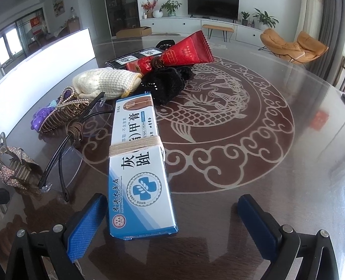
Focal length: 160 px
**Question:** Can you tell how far the surface at x=192, y=166 is from the camera?
**Answer:** 13.6 cm.

**Question:** Where along the depth axis is the surface at x=145, y=143, counting from the camera?
**Answer:** 12.0 cm.

**Question:** Depth of the ointment carton at x=140, y=169 from the viewer?
**Answer:** 10.6 cm.

**Question:** nearer the camera? the surface at x=112, y=213 or the surface at x=209, y=200
**Answer:** The surface at x=112, y=213.

**Question:** Compute the depth of the surface at x=253, y=173 in camera coordinates.
**Answer:** 12.8 cm.

**Question:** What is the depth value of the surface at x=94, y=77?
**Answer:** 17.6 cm.

**Question:** For the log: distance between the surface at x=253, y=173 and the surface at x=192, y=166?
**Answer:** 5.8 cm.

**Question:** Give me the range from the camera to the surface at x=276, y=60.
**Answer:** 36.5 cm.

